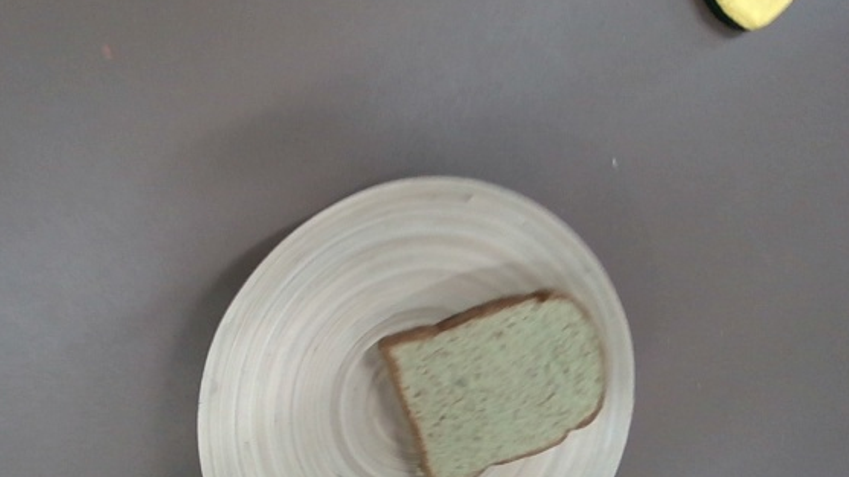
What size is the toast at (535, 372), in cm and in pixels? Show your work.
True size ≈ 14.5 cm
Opposite edges: (409, 419), (604, 348)
Size in the image = √((604 − 409)² + (419 − 348)²) = 208 px
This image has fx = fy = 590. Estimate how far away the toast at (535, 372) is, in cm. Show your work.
Depth = focal length × true size / size in the image = 590 × 14.5 / 208 = 41.1 cm
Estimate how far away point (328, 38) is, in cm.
37.4
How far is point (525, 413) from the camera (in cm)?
40.6
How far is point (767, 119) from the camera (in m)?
0.491
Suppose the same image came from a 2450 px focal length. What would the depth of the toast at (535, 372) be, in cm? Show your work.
Depth = focal length × true size / size in the image = 2450 × 14.5 / 208 = 170.8 cm
